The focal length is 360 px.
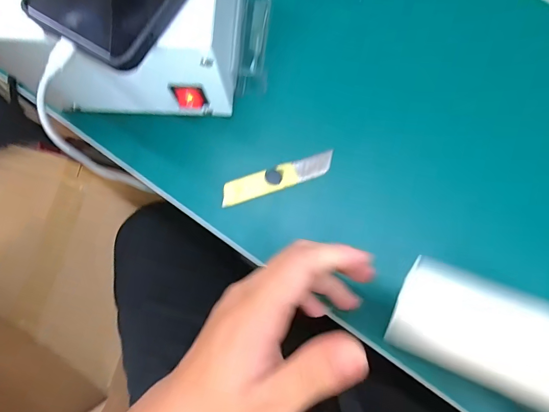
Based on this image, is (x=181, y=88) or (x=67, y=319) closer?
(x=181, y=88)

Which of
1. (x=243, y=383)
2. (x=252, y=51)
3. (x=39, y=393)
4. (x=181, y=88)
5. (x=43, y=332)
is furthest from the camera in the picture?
(x=43, y=332)

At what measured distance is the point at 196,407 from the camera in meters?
0.19

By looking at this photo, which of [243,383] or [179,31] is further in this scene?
[179,31]

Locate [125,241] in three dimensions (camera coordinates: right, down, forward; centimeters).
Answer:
(-21.2, 5.1, 51.8)

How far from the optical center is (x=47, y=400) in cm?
45.4

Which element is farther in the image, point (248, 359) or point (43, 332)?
point (43, 332)

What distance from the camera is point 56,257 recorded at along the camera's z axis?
61.8cm

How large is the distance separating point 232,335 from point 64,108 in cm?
25.9

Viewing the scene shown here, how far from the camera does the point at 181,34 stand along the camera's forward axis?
298 mm

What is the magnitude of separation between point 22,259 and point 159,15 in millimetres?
565

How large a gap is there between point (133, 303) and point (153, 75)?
34.1cm

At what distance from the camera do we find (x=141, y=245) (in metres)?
0.52

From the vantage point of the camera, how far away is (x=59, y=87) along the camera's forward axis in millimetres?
303

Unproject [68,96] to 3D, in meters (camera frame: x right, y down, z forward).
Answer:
(-0.175, -0.093, 0.309)

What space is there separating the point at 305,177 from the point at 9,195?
1.824ft

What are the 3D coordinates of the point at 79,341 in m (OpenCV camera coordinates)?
(-0.317, 0.221, 0.594)

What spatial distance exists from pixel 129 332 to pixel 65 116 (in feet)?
1.01

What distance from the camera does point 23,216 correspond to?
0.61m

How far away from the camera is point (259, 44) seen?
12.70 inches

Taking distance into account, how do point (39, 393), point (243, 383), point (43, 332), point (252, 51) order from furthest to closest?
point (43, 332), point (39, 393), point (252, 51), point (243, 383)

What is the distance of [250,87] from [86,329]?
19.84 inches

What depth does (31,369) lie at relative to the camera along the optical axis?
492mm
